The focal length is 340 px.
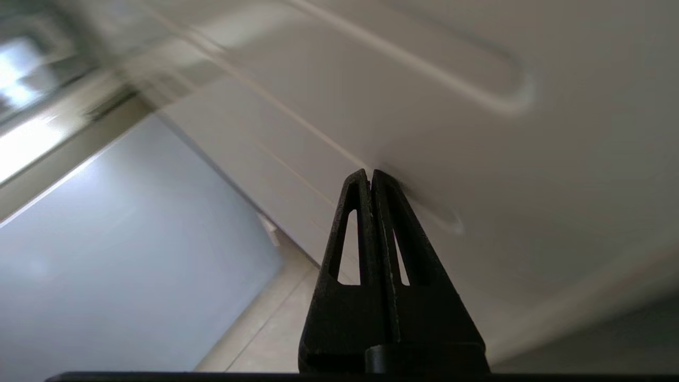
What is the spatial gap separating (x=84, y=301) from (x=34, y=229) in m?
0.179

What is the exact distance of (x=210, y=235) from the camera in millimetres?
768

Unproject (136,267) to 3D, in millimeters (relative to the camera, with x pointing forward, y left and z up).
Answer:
(633, 377, -141)

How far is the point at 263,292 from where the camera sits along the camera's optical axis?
1136 mm

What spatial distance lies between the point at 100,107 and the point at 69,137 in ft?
0.194

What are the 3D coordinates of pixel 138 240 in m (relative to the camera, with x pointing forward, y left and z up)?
(0.609, 0.359, -0.087)

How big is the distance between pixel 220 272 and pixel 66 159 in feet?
1.567

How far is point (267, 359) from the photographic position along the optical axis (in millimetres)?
1049

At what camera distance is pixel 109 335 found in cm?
65.7

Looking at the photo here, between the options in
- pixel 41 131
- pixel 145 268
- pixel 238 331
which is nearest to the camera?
pixel 41 131

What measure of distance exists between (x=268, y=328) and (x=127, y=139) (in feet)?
2.587

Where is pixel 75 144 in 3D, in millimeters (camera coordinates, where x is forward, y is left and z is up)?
(488, 378, 66)

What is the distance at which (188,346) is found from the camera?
90.8cm

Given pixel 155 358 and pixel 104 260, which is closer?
pixel 104 260

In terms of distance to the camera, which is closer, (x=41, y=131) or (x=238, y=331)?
(x=41, y=131)

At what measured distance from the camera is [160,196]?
604 millimetres

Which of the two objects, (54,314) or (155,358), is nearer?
(54,314)

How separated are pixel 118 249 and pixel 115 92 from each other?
0.848ft

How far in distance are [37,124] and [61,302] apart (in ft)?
0.911

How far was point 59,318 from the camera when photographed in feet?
1.812

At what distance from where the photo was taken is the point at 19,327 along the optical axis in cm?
50.5

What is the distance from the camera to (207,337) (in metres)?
0.971

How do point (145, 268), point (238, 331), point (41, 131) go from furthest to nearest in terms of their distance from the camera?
point (238, 331), point (145, 268), point (41, 131)
